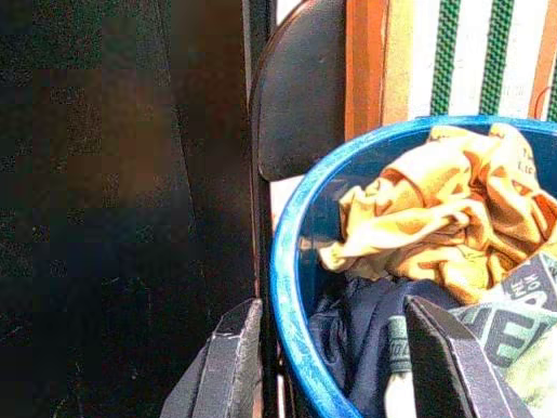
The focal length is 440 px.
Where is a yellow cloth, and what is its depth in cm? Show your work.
Position in the image: (459, 211)
Edge pixels: (325, 266), (537, 182)
Span in pixels = √((537 - 325)² + (266 - 182)²) = 228 px
Actual span ≈ 15.4 cm
Depth = focal length · actual span / span in pixels = 440 · 15.4 / 228 = 29.7 cm
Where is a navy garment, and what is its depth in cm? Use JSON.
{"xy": [347, 324], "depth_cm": 28.4}
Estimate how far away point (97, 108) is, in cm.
15.3
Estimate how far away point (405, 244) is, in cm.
27.4
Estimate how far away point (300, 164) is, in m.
0.430
